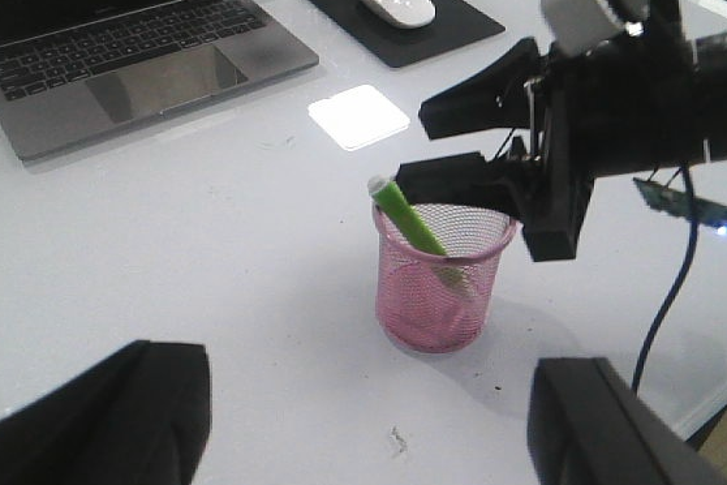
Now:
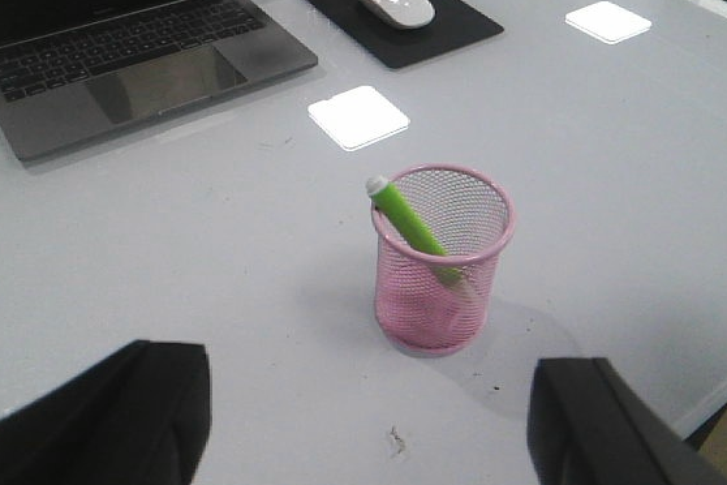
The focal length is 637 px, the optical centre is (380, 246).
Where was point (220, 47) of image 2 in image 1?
[221, 46]
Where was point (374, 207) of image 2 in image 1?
[375, 207]
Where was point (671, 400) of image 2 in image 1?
[672, 400]
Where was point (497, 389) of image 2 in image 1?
[498, 389]
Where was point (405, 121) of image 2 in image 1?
[405, 121]
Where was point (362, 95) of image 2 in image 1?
[363, 95]
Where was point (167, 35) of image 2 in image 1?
[167, 34]
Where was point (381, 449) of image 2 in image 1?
[382, 448]
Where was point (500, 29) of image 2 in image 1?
[502, 28]
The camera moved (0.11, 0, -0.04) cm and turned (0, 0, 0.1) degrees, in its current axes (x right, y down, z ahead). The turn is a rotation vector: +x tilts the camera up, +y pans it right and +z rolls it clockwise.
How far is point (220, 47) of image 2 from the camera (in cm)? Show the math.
In image 1: (221, 46)
Lens distortion: small
Without the rotation = (221, 46) rotated by (0, 0, -0.1) degrees = (221, 46)
Shift in x = 221 - 220 = 1 px, too small to triangulate
Depth ≈ 67.9 cm
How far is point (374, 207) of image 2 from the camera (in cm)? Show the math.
In image 1: (375, 207)
Lens distortion: small
Without the rotation = (375, 207) rotated by (0, 0, -0.1) degrees = (375, 207)
Shift in x = 375 - 374 = 1 px, too small to triangulate
Depth ≈ 39.4 cm
